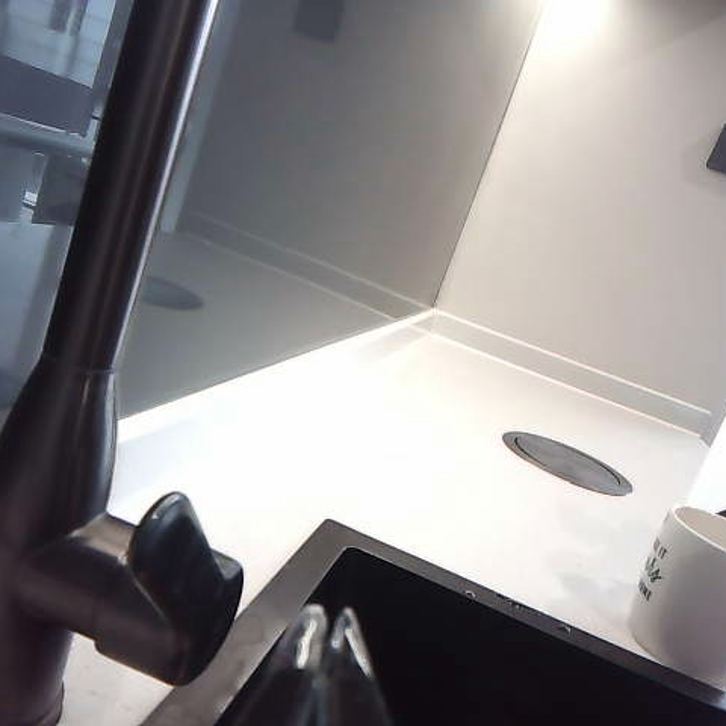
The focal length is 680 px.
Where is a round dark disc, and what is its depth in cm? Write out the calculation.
Pixel: (564, 462)
Opposite edges: (504, 434), (631, 492)
Apparent size = sqrt((631 - 504)**2 + (492 - 434)**2) = 140 px
True size ~ 17.2 cm
Distance from the camera = focal length * true size / apparent size = 680 * 17.2 / 140 = 83.5 cm
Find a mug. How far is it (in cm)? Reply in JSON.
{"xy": [708, 595], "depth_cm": 45.0}
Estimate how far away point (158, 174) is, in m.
0.22
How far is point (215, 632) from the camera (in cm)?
22.7
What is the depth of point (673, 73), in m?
1.31
